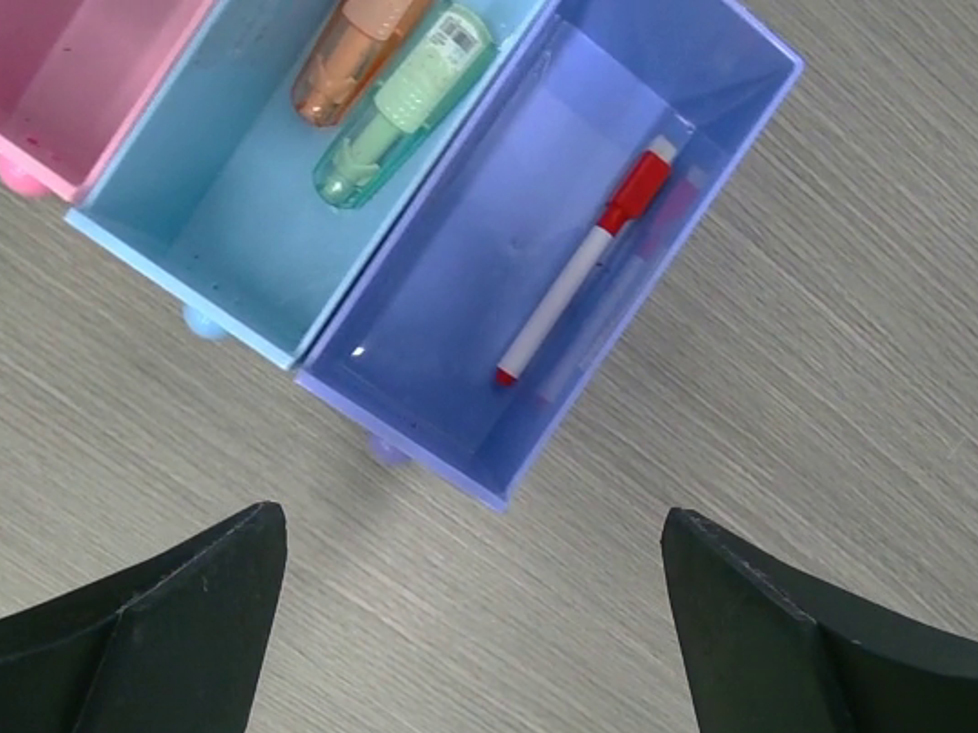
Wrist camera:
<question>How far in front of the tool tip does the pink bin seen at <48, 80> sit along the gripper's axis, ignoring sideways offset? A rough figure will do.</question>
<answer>7 inches</answer>
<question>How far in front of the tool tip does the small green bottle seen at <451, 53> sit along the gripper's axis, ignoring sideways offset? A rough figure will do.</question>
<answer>7 inches</answer>
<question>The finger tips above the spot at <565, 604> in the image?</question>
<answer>Yes</answer>
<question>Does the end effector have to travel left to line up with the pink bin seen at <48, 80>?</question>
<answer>Yes</answer>
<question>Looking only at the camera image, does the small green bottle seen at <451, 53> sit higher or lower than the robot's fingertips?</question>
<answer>Higher</answer>
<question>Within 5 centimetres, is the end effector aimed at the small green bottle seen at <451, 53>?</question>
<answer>Yes</answer>
